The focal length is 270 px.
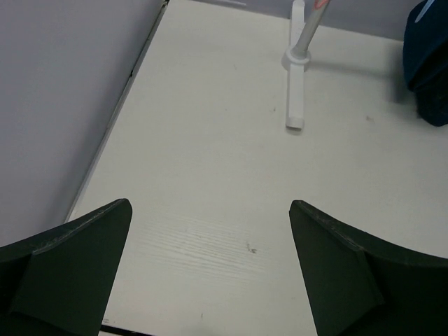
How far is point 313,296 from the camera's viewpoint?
11.4 cm

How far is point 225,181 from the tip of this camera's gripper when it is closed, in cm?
31.6

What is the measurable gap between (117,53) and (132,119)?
0.136 m

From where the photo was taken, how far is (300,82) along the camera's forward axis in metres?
0.544

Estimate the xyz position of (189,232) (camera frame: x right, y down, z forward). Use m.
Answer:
(-0.049, 0.092, 0.425)

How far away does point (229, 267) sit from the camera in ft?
1.330

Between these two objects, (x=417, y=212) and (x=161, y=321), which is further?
(x=417, y=212)

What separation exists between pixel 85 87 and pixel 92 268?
0.421 meters

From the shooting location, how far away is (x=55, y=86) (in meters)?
0.372

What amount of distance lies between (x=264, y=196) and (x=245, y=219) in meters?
0.052

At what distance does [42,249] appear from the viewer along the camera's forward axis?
78mm

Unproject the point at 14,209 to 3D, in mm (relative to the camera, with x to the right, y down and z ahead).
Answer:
(-263, 46, 343)

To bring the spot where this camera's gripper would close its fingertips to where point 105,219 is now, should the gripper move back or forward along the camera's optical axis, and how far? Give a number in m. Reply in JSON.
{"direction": "back", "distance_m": 0.034}

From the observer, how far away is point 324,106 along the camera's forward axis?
1.787 ft

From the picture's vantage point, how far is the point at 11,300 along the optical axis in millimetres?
65

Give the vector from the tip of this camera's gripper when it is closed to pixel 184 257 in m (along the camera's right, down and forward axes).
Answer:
(-0.050, 0.110, 0.259)

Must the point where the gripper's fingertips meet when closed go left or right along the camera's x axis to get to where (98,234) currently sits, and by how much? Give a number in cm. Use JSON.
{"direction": "left", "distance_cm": 4.4}

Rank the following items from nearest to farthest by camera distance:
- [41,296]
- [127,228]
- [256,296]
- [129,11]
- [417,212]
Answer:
[41,296] < [127,228] < [256,296] < [417,212] < [129,11]

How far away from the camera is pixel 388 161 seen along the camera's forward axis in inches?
19.57

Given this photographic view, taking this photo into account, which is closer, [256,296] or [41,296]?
[41,296]

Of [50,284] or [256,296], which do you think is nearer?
[50,284]

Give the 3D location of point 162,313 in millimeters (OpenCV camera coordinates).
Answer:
(-81, 195, 375)

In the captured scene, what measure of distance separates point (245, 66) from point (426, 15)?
33.6 centimetres

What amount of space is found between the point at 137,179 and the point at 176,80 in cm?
22.7

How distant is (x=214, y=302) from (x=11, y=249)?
0.350m

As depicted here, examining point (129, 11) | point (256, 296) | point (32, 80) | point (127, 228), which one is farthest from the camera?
point (129, 11)

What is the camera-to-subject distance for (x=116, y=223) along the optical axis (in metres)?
0.128
